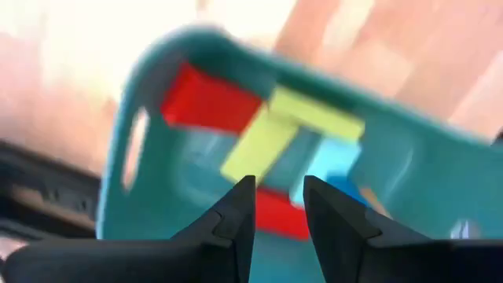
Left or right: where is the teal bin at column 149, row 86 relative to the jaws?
Left.
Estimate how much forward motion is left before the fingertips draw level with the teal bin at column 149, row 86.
Around 0.019 m.
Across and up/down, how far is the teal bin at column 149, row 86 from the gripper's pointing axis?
Left 0.057 m and up 0.040 m.
